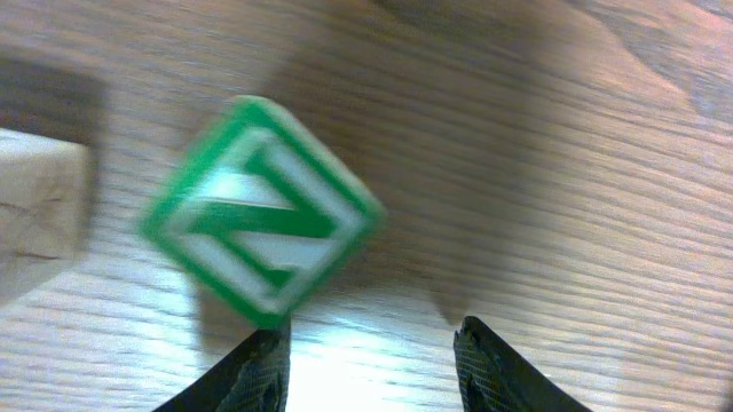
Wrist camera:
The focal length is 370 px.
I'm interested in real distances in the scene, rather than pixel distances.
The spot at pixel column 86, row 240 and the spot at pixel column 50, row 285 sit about 1.4 centimeters from each other.
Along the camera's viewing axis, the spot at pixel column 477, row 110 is 9.1 centimeters out.
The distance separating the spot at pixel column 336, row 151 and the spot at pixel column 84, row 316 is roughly 7.3 centimeters.
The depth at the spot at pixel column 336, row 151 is 8.9 centimeters.
